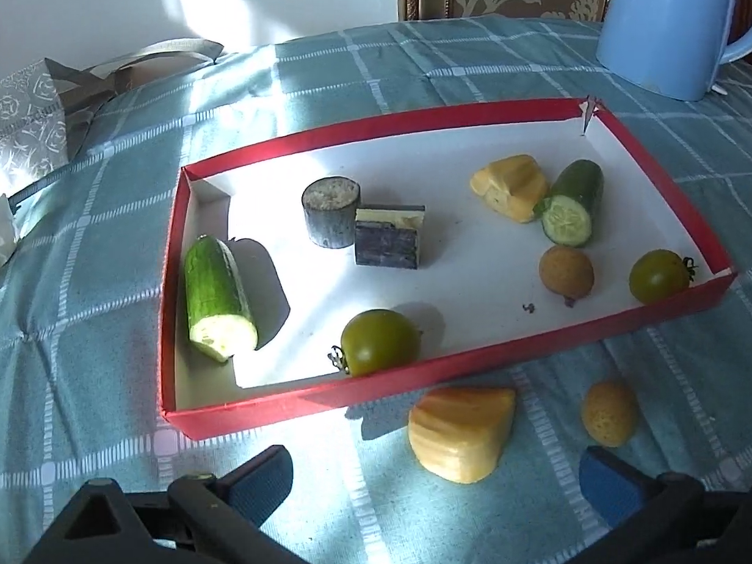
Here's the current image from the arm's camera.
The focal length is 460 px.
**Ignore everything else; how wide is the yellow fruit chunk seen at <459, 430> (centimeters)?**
4.2 cm.

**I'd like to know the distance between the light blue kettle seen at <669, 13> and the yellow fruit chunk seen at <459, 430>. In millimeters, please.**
494 mm.

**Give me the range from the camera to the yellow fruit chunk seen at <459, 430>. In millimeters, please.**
180 mm.

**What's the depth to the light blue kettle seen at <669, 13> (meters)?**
0.353 m.

